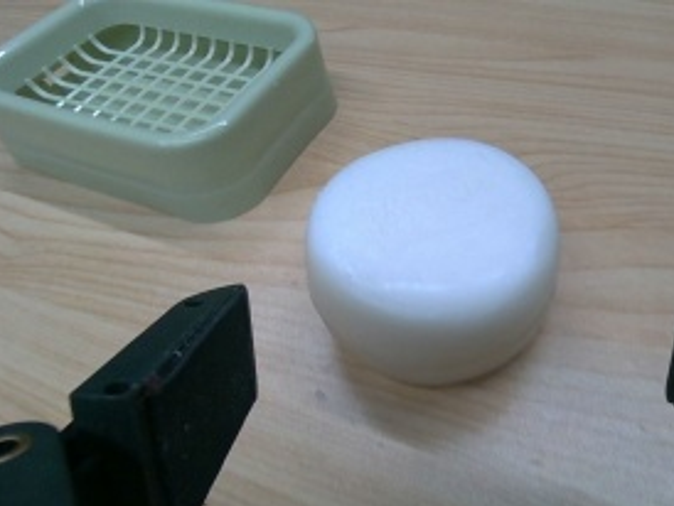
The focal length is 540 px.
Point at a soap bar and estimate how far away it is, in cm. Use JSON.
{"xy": [431, 256], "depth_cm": 12.5}
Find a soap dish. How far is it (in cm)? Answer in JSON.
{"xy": [156, 104], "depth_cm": 20.5}
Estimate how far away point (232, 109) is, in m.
0.170
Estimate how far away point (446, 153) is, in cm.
14.4
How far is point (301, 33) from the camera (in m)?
0.193
